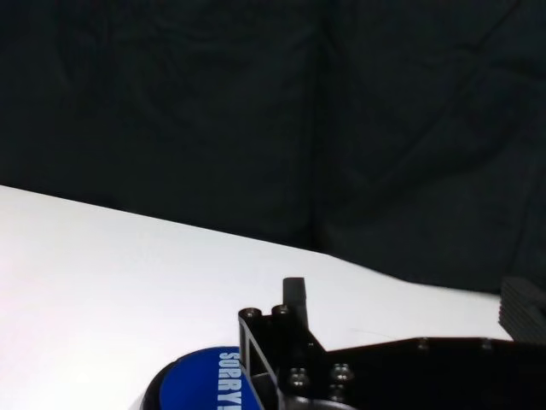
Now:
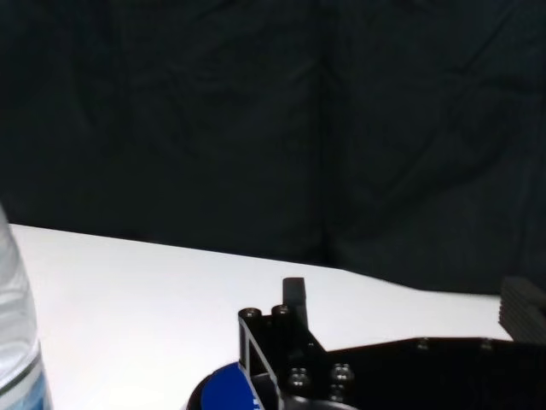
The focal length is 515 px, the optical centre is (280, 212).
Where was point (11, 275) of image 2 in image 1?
out of view
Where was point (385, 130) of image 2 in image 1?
[387, 108]
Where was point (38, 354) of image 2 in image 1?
out of view
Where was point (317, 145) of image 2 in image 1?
[312, 120]
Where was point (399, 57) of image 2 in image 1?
[409, 28]
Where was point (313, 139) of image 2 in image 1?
[308, 113]
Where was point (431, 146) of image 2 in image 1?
[435, 129]
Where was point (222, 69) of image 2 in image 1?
[215, 28]
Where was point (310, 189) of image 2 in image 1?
[302, 167]
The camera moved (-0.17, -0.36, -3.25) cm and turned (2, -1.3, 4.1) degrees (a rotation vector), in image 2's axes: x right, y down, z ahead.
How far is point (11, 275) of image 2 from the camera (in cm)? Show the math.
Same point in image 1: out of view, so can't triangulate
Depth ≈ 13.2 cm
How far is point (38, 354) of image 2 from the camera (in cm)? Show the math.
Same point in image 1: out of view, so can't triangulate
Depth ≈ 14.6 cm
